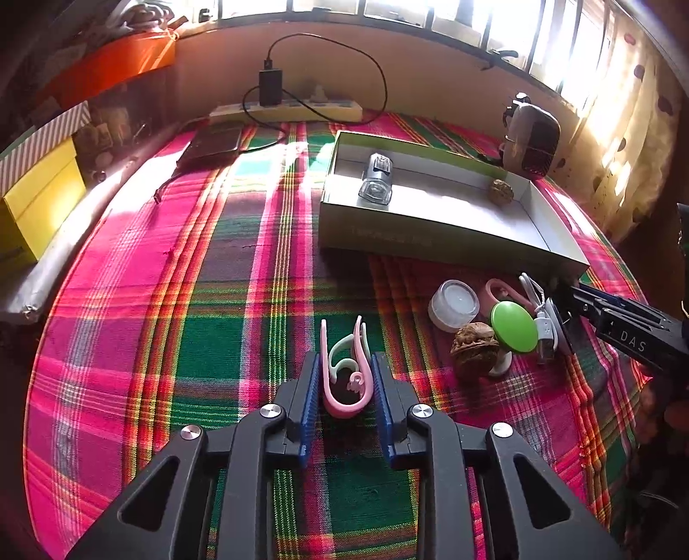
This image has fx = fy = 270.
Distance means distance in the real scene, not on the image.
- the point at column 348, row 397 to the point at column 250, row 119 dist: 0.424 m
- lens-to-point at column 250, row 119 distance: 0.340 m
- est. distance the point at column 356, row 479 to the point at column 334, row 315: 0.088 m
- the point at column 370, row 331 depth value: 0.145 m
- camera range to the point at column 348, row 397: 0.114 m
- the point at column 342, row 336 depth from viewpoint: 0.141 m
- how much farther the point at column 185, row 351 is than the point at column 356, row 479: 0.027 m
